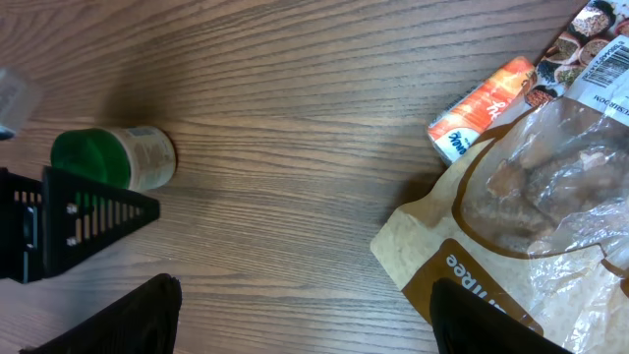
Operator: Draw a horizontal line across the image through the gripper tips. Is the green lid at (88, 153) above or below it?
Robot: The green lid at (88, 153) appears above the gripper tips in the image.
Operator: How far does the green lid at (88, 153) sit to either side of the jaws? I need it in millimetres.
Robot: Roughly 180 mm to the left for the green lid at (88, 153).
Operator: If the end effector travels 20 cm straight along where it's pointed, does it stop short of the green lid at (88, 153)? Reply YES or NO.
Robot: NO
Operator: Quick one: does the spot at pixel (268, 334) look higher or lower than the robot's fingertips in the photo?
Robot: The spot at pixel (268, 334) is lower in the photo.
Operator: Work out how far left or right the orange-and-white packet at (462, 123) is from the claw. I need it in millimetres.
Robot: About 104 mm to the right.
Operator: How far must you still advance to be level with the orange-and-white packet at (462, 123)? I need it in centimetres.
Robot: About 14.5 cm, forward only.
